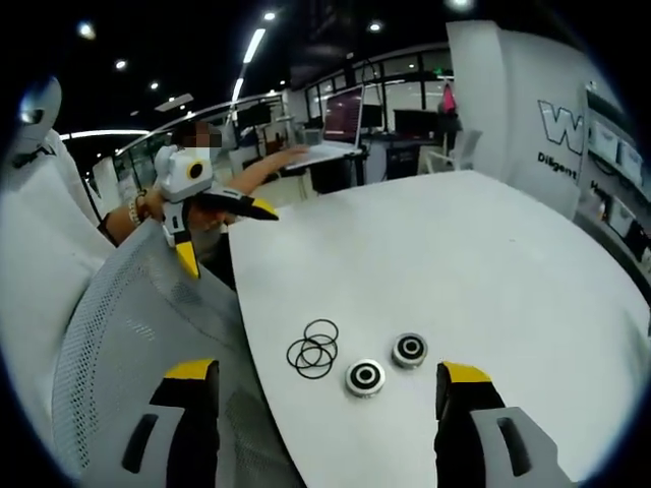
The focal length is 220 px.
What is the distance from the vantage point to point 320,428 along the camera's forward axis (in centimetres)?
16.9

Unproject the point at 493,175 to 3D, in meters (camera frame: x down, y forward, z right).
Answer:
(-0.855, 1.593, 1.695)

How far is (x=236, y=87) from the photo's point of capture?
3777mm

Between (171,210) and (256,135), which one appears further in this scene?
(256,135)

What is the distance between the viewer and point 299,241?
451 mm

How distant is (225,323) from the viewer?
0.925 ft

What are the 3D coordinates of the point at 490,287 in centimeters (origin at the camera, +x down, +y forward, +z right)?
(4.9, 28.9, 27.8)

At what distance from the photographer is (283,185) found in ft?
10.86

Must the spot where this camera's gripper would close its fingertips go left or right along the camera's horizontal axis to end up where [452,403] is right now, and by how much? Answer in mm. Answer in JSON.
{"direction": "right", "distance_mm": 48}

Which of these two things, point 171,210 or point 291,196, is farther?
point 291,196

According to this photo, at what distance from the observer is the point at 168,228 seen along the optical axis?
0.767 ft

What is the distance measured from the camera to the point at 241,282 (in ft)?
1.19

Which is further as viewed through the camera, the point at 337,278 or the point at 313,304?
the point at 337,278

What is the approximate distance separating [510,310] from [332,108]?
93.2 cm

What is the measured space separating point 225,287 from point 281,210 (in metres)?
0.32

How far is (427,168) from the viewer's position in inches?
73.01

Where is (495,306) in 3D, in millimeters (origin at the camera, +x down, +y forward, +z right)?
(75, 257, 264)

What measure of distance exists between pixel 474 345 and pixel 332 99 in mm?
982

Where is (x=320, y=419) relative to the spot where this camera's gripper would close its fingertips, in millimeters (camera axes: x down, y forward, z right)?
(104, 52, -12)

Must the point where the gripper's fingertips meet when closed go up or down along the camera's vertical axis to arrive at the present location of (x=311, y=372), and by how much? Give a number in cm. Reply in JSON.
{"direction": "down", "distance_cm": 7.0}

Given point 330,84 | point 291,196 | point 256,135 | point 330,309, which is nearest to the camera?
point 330,309

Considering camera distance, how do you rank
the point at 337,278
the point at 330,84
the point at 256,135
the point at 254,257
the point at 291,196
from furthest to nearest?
the point at 330,84 → the point at 256,135 → the point at 291,196 → the point at 254,257 → the point at 337,278

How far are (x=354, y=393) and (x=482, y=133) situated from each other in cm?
248.7

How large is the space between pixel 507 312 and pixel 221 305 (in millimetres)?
452

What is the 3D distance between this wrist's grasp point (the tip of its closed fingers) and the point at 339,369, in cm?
11.9

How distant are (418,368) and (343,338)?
0.10 metres

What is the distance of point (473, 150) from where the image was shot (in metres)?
1.54
